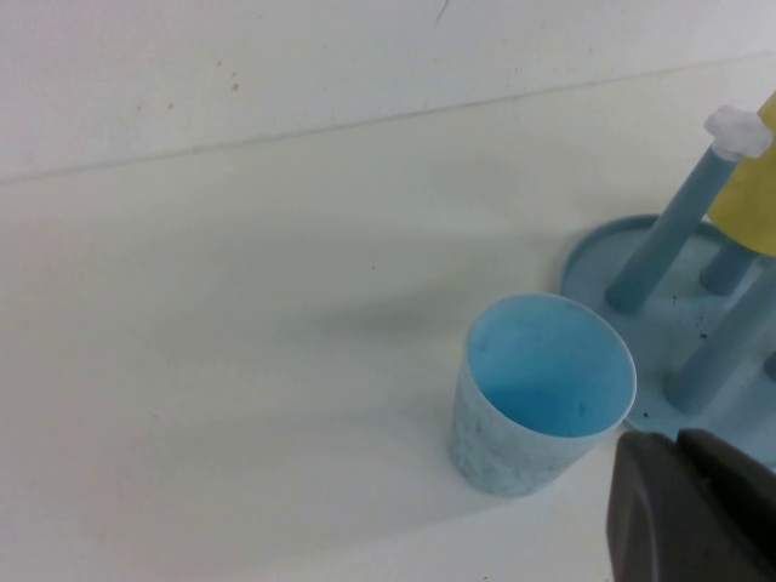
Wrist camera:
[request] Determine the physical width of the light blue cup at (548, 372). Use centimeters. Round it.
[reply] 8 centimeters
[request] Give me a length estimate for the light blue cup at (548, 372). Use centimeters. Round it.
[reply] 11 centimeters
